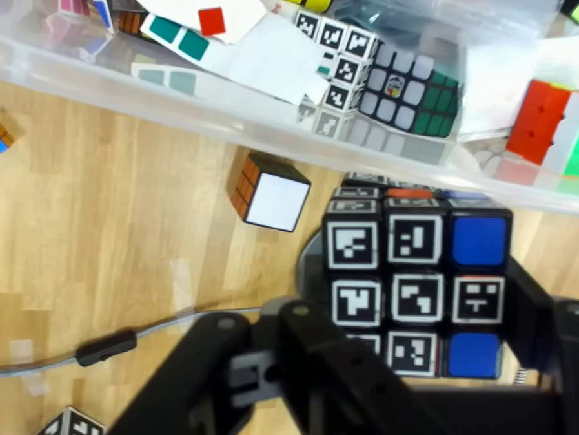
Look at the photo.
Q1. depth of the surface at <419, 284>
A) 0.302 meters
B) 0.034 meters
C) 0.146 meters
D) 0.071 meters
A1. C)

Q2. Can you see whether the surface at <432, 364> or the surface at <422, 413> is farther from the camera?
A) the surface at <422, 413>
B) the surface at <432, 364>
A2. B)

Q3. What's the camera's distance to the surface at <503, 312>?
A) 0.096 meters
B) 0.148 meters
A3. B)

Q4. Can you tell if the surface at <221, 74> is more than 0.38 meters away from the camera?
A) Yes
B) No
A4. B)

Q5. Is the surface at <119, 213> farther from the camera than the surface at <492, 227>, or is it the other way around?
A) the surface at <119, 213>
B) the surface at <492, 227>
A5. A)

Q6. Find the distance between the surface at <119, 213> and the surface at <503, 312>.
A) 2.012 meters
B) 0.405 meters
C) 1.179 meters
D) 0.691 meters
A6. B)

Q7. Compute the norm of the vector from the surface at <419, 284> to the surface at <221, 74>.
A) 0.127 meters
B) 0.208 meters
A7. B)

